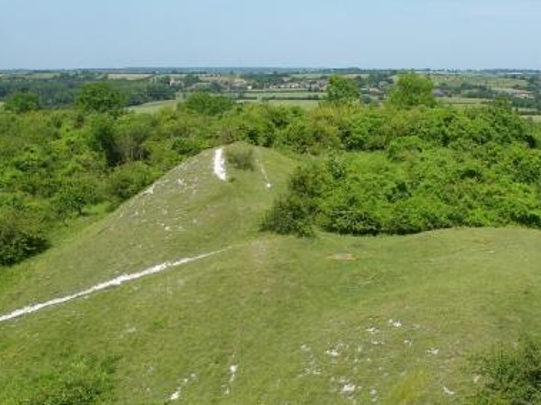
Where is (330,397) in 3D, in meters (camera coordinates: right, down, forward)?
(1.77, 5.72, 19.61)

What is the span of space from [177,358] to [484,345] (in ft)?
34.7

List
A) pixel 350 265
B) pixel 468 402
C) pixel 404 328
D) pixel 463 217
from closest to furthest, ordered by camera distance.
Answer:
pixel 468 402 → pixel 404 328 → pixel 350 265 → pixel 463 217

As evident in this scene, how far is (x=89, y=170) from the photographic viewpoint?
55.3 m

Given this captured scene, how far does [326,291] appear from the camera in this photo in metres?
26.6

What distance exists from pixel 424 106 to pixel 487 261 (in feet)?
133

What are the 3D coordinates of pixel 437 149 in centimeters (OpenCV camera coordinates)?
(1242, -398, 4930)

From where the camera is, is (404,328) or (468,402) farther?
(404,328)

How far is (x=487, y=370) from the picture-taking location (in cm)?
1714

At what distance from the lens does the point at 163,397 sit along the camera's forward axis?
72.8 feet

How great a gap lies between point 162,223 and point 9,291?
7962 millimetres

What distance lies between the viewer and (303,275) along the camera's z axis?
90.3 feet

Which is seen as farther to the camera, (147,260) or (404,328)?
(147,260)

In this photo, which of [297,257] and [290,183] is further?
[290,183]

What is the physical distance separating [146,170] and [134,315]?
2182 cm

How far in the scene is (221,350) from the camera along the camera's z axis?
2376 centimetres

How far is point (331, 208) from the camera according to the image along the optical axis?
1368 inches

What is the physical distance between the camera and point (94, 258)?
3346cm

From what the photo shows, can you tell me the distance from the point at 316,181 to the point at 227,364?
619 inches

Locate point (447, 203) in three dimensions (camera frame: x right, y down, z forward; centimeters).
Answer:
(981, 4, 3671)

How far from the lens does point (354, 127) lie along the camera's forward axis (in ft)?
191

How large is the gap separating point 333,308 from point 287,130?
107 feet

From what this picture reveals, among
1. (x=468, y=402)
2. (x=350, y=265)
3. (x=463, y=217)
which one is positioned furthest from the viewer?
(x=463, y=217)
